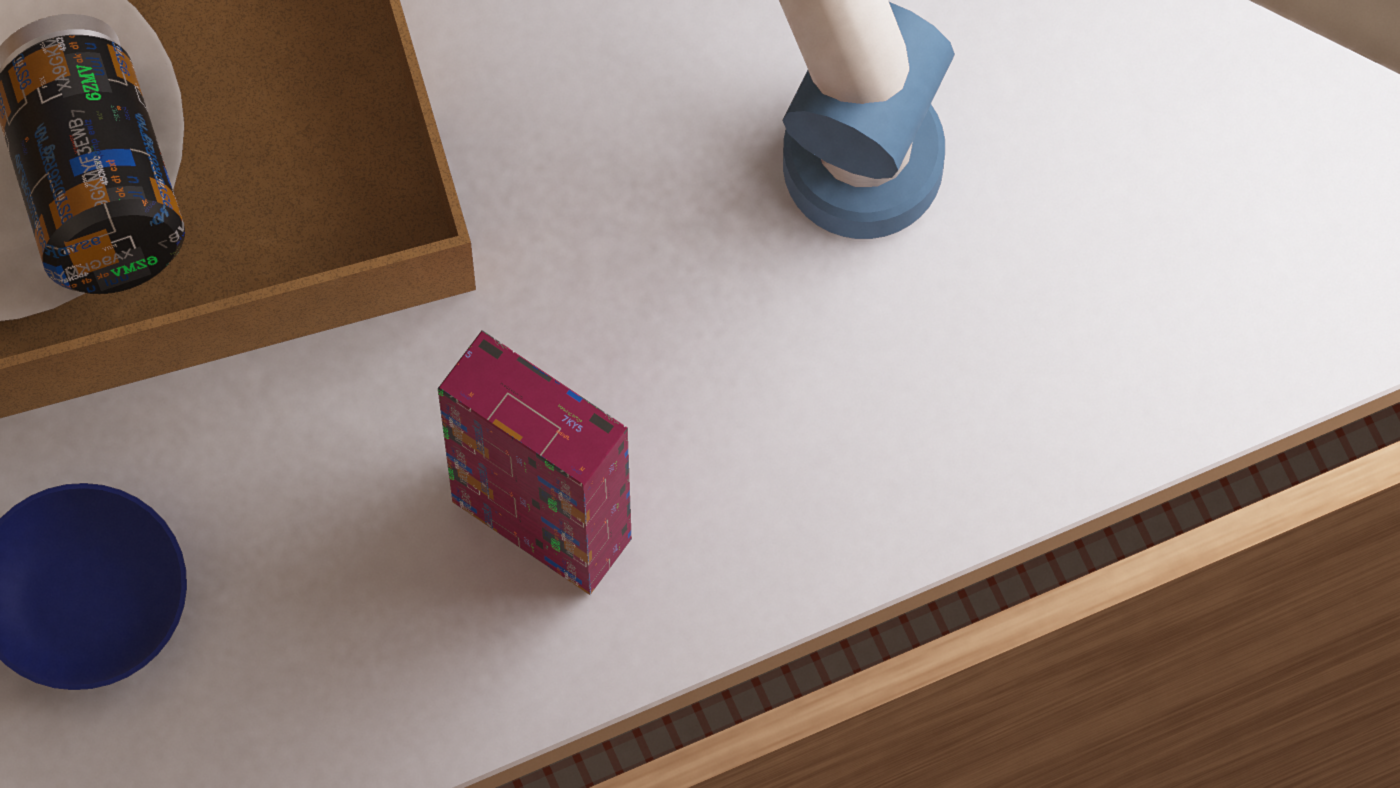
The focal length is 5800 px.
[request] Report the depth value at the bowl at pixel (86,586).
[1] 5.48 m
[2] 3.11 m
[reply] 2
[request] Tell me the distance between the camera and the jar at pixel (86,156).
[1] 31.82 m
[2] 3.08 m
[3] 6.71 m
[4] 14.61 m
[reply] 2
[request] What distance is the box at pixel (536,462) from the camera at?
[1] 2.95 m
[2] 1.40 m
[reply] 1
[request] What's the depth of point (388,6) in this frame?
[1] 0.33 m
[2] 1.50 m
[3] 0.71 m
[4] 3.17 m
[reply] 4
[request] How much distance separates the camera from point (878,63)?
[1] 1.42 m
[2] 2.07 m
[3] 3.02 m
[reply] 3
[request] Camera distance of point (942,91)?
[1] 2.06 m
[2] 3.21 m
[reply] 2
[request] What's the distance from my viewpoint to point (310,118)?
[1] 5.80 m
[2] 3.20 m
[reply] 2
